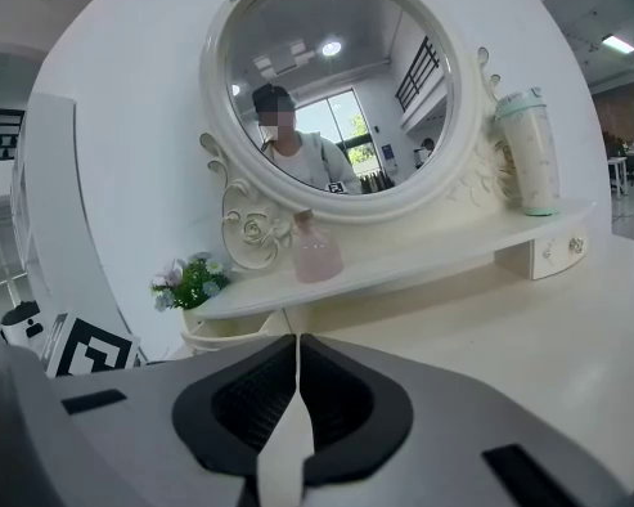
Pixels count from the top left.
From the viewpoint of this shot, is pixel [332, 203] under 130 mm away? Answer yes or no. No.
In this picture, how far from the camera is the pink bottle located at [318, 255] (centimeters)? 28.0
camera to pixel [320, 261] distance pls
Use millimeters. 280
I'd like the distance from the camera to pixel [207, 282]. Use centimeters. 35.4
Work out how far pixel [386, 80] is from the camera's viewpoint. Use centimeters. 28.4
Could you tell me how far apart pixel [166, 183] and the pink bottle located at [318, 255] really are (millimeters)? 447
